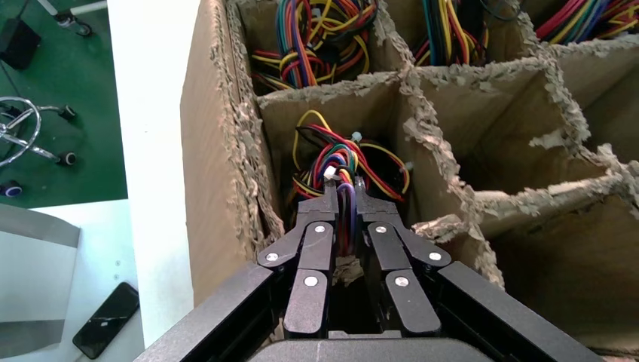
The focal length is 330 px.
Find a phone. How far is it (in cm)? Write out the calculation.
Location: (105, 320)
Edges: (96, 310), (120, 330)
Apparent size = √((120 − 96)² + (330 − 310)²) = 31 px
True size ≈ 7.8 cm
Distance from the camera = focal length × true size ÷ apparent size = 330 × 7.8 ÷ 31 = 83.0 cm
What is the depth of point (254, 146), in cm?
16.1
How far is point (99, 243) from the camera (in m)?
0.855
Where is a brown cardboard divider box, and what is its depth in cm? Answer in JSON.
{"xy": [219, 151], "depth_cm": 16.4}
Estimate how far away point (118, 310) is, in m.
0.795
